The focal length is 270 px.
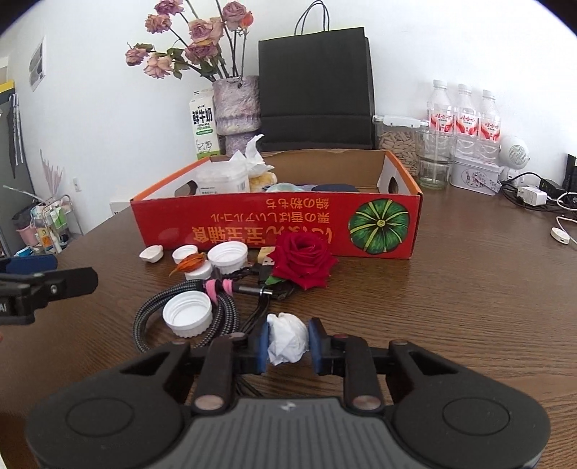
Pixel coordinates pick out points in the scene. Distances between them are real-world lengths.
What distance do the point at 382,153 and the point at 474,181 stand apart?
0.222 metres

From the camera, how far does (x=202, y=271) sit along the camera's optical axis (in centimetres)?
25.5

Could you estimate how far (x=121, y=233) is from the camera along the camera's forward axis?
393 millimetres

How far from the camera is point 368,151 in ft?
1.344

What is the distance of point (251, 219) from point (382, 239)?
0.435 ft

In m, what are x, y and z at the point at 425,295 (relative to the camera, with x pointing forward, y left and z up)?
(0.215, -0.120, -0.031)

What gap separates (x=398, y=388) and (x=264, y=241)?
0.224m

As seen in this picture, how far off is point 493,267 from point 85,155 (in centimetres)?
164.9

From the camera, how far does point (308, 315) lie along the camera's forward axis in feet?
0.688

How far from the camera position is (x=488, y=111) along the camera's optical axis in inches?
16.22

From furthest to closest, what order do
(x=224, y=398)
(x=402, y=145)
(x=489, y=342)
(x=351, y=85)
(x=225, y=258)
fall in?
(x=402, y=145), (x=351, y=85), (x=225, y=258), (x=489, y=342), (x=224, y=398)

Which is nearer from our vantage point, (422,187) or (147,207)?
(147,207)

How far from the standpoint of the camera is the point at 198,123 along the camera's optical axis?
0.638 m

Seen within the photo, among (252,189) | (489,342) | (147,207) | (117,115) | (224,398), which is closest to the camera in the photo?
(224,398)

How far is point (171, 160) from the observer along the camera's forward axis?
0.868 meters

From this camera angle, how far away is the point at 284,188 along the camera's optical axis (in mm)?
291

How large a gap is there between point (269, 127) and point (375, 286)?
492 millimetres

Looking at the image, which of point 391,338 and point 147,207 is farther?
point 147,207

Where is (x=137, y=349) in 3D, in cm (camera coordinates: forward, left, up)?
(17.1, 11.4, -6.7)

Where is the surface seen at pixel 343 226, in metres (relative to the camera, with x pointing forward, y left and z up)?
(0.252, -0.052, 0.033)

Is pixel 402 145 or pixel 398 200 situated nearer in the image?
pixel 398 200

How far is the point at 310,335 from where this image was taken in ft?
0.405

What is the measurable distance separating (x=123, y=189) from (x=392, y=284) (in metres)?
1.251
